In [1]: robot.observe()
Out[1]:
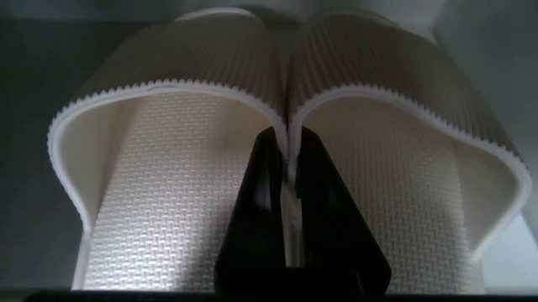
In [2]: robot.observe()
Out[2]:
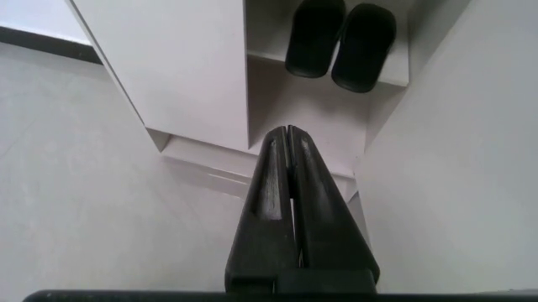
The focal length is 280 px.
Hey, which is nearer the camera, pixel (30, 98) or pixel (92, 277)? Looking at pixel (30, 98) and pixel (92, 277), the camera sits closer to pixel (92, 277).
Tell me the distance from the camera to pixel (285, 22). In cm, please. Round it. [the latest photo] The distance from the camera to pixel (285, 22) is 50 centimeters.
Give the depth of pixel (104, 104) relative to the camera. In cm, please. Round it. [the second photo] The picture puts pixel (104, 104) at a depth of 84 centimeters.
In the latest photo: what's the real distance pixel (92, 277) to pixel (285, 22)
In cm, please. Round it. The vector from pixel (92, 277) to pixel (285, 22) has a length of 72 centimeters.
